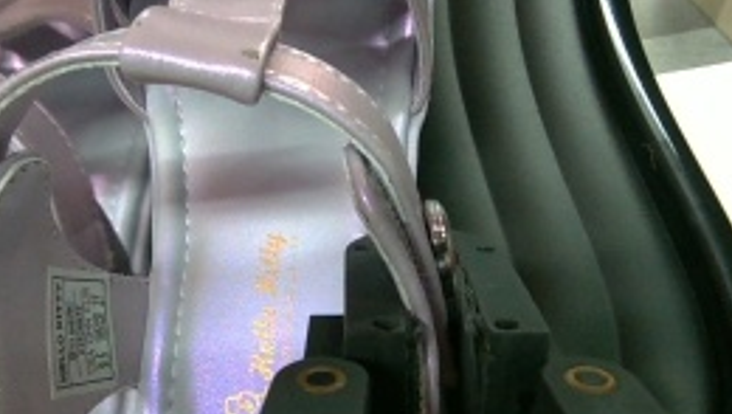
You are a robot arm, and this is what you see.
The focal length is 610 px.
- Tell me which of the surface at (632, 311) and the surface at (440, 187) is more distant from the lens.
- the surface at (440, 187)
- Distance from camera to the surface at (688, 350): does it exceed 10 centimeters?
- yes
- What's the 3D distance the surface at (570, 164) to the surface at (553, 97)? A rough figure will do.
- 2 centimeters
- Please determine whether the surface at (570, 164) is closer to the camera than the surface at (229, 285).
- no
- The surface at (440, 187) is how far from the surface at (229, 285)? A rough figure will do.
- 8 centimeters
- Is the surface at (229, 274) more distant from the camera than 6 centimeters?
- yes
